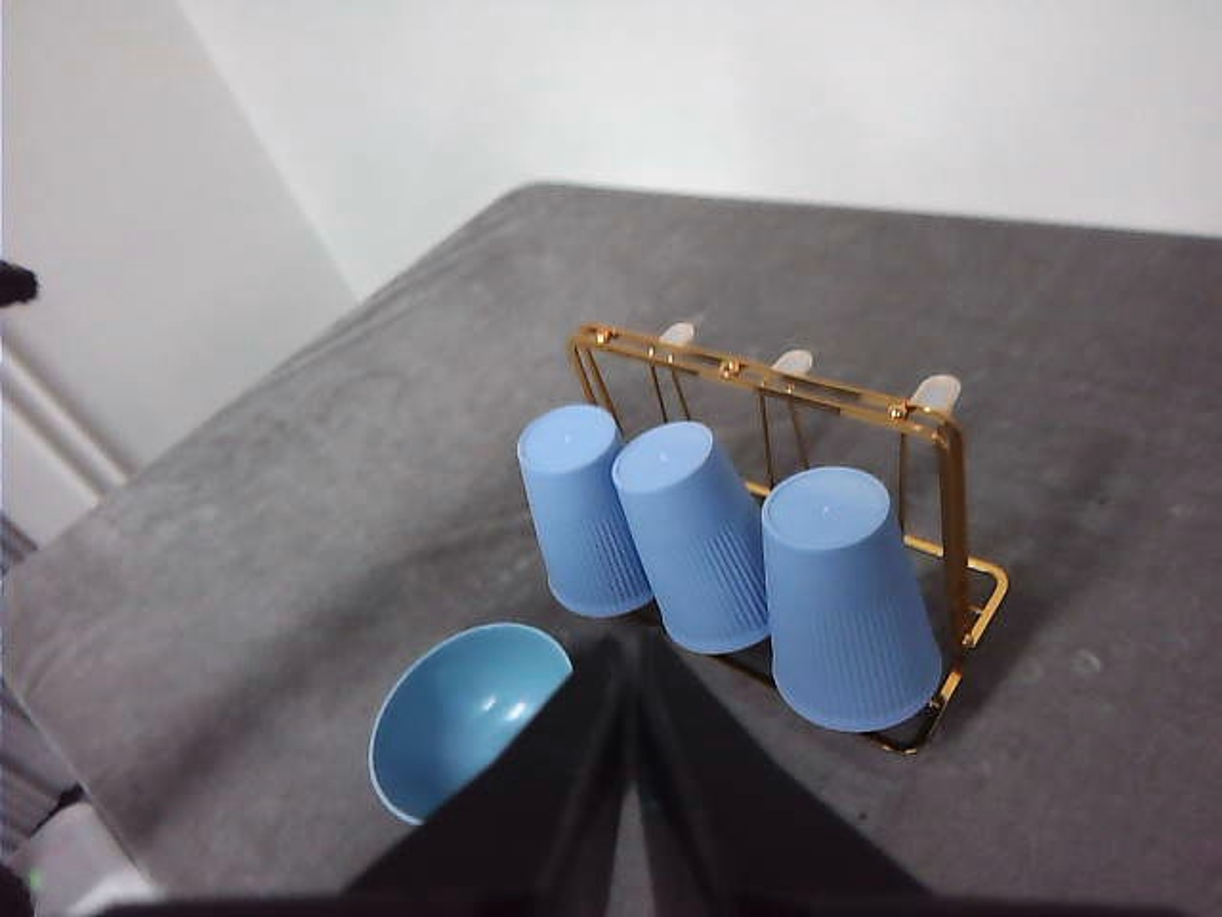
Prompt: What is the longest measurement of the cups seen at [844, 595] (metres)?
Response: 0.125 m

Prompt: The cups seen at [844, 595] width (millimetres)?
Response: 69 mm

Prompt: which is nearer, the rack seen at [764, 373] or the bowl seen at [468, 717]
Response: the rack

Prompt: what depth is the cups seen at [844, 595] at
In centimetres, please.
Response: 36.8 cm

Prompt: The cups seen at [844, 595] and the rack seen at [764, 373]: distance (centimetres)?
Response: 11.5 cm

